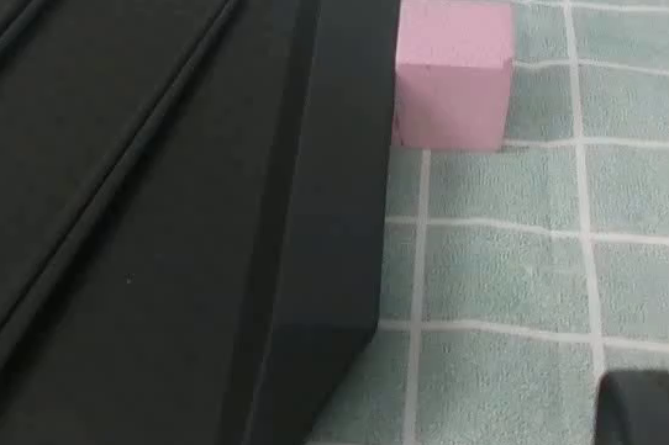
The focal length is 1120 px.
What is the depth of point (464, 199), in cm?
33.0
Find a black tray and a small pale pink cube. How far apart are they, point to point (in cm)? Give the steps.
Black tray: at (342, 128), depth ≈ 30.6 cm
Small pale pink cube: at (453, 73), depth ≈ 32.4 cm
Difference in the image plane ≈ 3.7 cm
Depth difference = 32.4 - 30.6 = 1.8 cm
Straight-line distance = sqrt(difference in the image plane^2 + depth difference^2) = sqrt(3.7^2 + 1.8^2) = 4.1 cm
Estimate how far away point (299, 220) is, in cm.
28.1
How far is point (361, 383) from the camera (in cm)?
27.8
